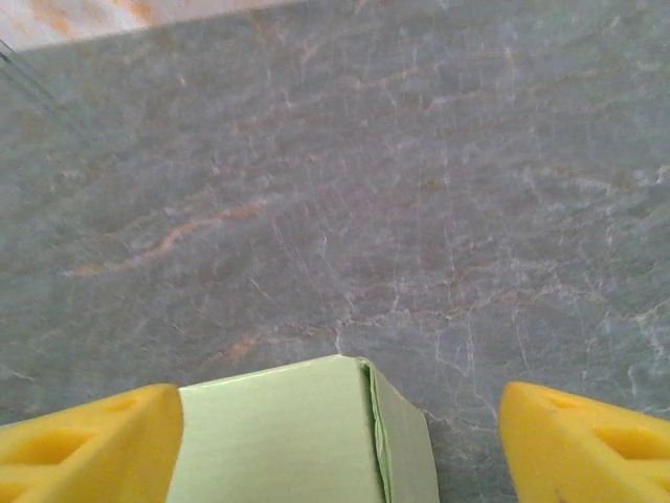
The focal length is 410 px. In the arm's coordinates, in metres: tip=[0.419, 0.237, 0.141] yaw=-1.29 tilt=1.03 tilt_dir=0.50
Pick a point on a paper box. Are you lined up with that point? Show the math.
Paper box: pixel (283, 435)
Spot straight below the gripper: (360, 413)
Offset right in the image ~ -0.022 m
Offset up in the image ~ -0.004 m
Image right, in the arm's axes = (cos(yaw), sin(yaw)) = (cos(-1.29), sin(-1.29)) = (0.277, -0.961)
Image up, in the arm's axes = (-sin(yaw), cos(yaw)) = (0.961, 0.277)
Move = offset right * image right + offset up * image up = -0.022 * (0.277, -0.961) + (-0.004) * (0.961, 0.277) = (-0.010, 0.020) m
Goal = tip + move = (0.419, 0.237) + (-0.010, 0.020) = (0.409, 0.257) m
Length of the move = sqrt((-0.010)**2 + 0.020**2) = 0.022 m
Lined up (within 0.02 m)? 0.022 >= 0.02, so no
